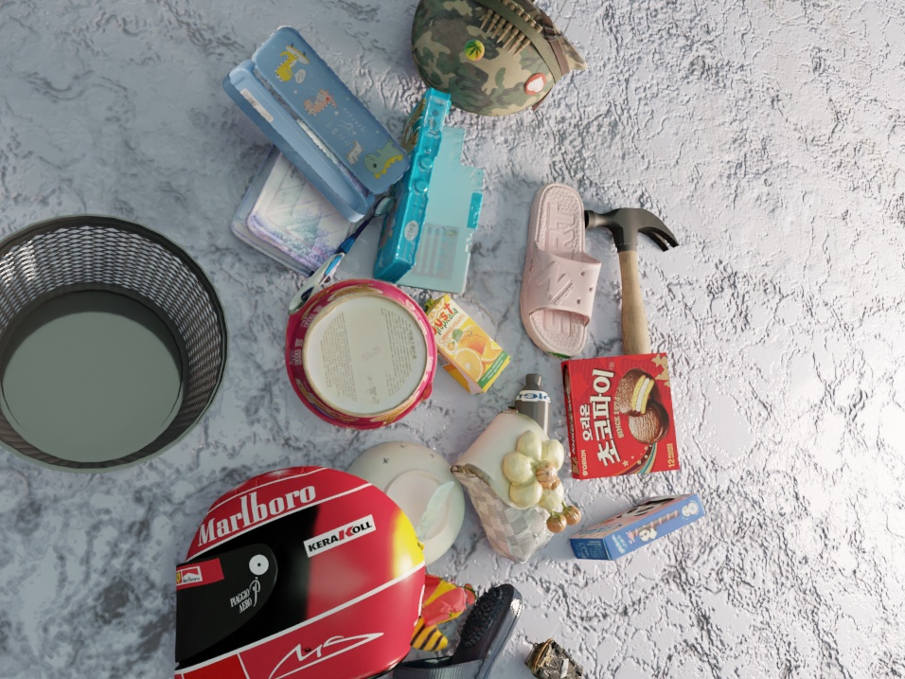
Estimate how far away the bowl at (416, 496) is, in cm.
100.0
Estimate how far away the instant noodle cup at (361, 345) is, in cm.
98.3
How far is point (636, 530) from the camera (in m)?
1.087
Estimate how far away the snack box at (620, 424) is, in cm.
112.7
